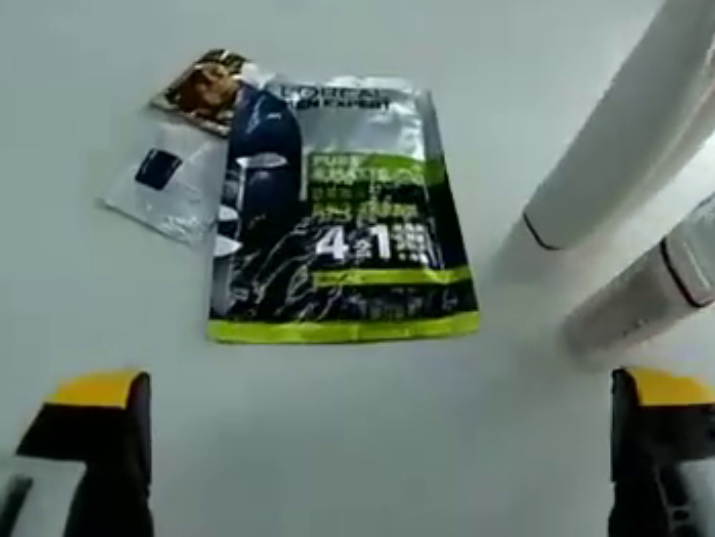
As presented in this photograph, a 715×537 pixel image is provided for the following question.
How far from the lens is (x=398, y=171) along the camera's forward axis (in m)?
0.22

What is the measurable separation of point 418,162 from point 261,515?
18.5 centimetres

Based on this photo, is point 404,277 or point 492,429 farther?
point 404,277

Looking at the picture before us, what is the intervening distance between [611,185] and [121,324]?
20.8 centimetres

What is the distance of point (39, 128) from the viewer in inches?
8.42

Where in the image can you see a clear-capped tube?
(685, 263)

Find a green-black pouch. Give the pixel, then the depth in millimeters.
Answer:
(347,212), 205 millimeters

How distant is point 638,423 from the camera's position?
0.254 ft

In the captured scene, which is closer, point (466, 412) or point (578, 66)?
point (466, 412)

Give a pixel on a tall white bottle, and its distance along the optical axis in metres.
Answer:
[644, 89], 0.095 metres

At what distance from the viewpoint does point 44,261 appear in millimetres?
181

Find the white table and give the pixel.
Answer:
(29, 201)

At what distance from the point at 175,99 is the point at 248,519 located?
0.735 feet

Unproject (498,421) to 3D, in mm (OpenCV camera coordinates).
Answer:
(59, 68, 172)

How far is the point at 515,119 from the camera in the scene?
0.25 meters

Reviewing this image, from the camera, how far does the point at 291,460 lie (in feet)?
0.53

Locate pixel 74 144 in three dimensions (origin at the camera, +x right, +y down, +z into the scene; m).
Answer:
(-0.171, -0.064, 0.212)

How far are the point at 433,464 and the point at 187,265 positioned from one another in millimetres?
137

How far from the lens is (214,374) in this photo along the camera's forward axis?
0.17 meters

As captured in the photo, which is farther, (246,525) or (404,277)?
(404,277)

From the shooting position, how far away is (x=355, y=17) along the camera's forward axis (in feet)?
0.91
